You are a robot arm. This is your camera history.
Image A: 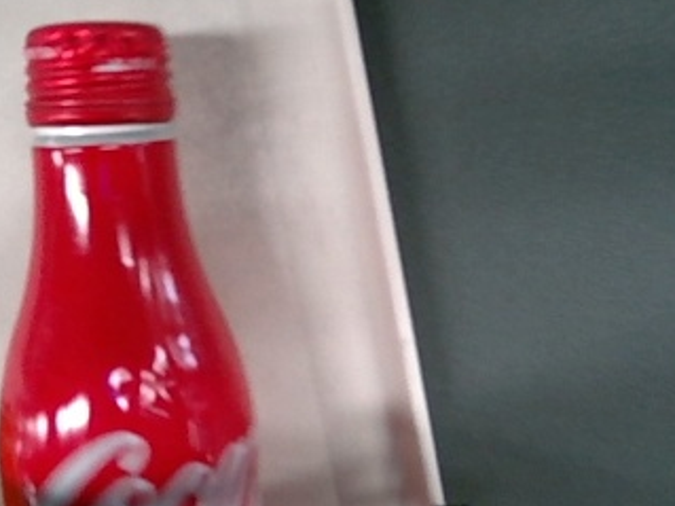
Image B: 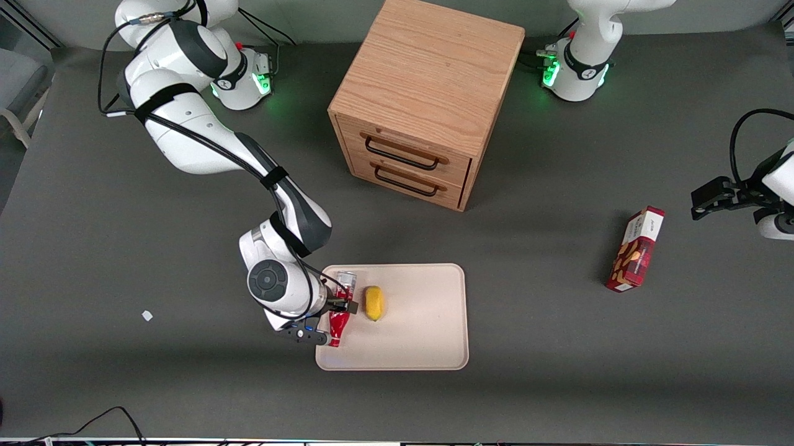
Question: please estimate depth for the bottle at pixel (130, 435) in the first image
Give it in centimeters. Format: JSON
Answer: {"estimate_cm": 13.7}

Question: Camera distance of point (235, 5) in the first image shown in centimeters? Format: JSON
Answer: {"estimate_cm": 17.6}

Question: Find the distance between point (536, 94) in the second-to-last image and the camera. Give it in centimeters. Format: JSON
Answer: {"estimate_cm": 17.8}

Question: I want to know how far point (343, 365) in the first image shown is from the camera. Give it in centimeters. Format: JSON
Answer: {"estimate_cm": 18.7}

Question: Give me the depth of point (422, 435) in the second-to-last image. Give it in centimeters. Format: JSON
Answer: {"estimate_cm": 18.9}

